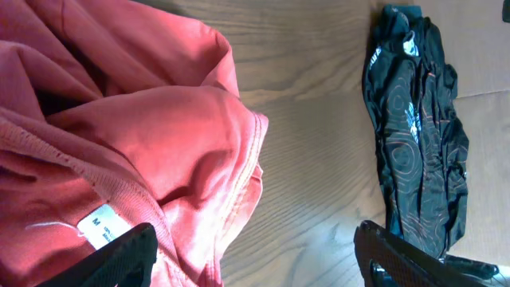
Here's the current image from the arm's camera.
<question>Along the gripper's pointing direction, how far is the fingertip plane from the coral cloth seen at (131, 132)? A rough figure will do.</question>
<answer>around 51 mm</answer>
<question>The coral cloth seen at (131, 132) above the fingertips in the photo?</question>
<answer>yes</answer>
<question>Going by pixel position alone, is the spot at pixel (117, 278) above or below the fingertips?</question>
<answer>below</answer>
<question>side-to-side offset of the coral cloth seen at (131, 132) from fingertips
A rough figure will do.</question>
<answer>64 mm to the left</answer>
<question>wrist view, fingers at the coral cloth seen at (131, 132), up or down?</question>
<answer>up</answer>
